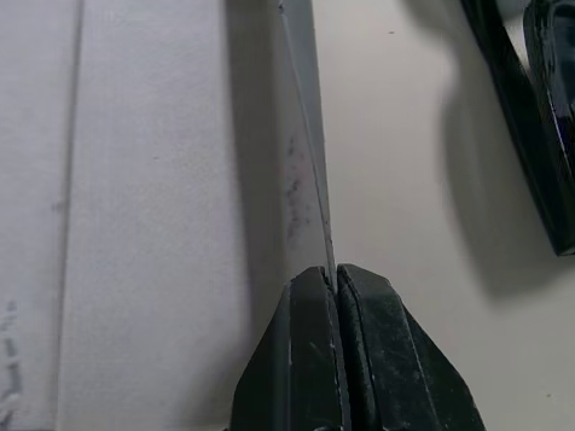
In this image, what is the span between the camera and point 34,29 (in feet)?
0.48

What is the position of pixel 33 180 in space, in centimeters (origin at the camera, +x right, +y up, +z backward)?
(-6.7, 0.9, -12.5)

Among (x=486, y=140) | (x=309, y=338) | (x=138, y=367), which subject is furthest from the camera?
(x=486, y=140)

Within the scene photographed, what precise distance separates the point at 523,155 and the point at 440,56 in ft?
0.13

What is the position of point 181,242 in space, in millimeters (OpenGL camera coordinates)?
(-26, -7, -117)

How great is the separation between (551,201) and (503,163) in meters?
0.02

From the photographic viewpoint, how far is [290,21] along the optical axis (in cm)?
13.3

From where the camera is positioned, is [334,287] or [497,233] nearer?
[334,287]

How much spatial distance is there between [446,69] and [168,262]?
96mm

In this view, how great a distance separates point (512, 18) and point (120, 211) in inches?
4.83

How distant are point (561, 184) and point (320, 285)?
2.99 inches

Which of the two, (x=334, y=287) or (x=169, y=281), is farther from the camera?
(x=169, y=281)

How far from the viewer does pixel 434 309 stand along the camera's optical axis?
0.12m

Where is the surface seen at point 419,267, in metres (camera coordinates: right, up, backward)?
(0.034, -0.013, -0.119)

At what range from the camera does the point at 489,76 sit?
0.454ft

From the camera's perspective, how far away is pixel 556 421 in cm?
10.4

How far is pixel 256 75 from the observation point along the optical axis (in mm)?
138

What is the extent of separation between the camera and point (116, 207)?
0.397ft

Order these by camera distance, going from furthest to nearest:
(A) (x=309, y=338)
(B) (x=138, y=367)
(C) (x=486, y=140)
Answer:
1. (C) (x=486, y=140)
2. (B) (x=138, y=367)
3. (A) (x=309, y=338)

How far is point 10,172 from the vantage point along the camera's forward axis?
125 mm

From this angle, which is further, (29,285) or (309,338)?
(29,285)

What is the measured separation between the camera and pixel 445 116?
0.13 meters

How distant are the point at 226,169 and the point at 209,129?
0.044 feet
